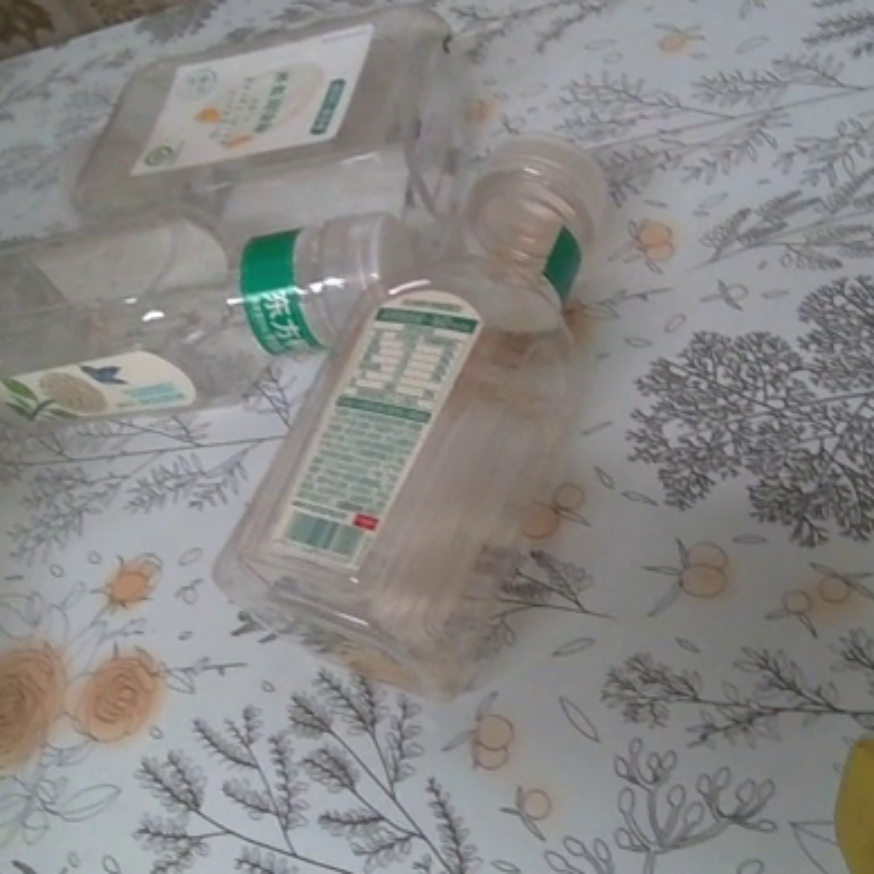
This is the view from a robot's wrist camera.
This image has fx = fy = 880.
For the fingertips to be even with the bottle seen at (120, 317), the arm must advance 8.0 inches.
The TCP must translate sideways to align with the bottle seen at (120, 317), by 3.4 inches to the left.
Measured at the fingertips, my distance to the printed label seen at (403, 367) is 5.4 inches.
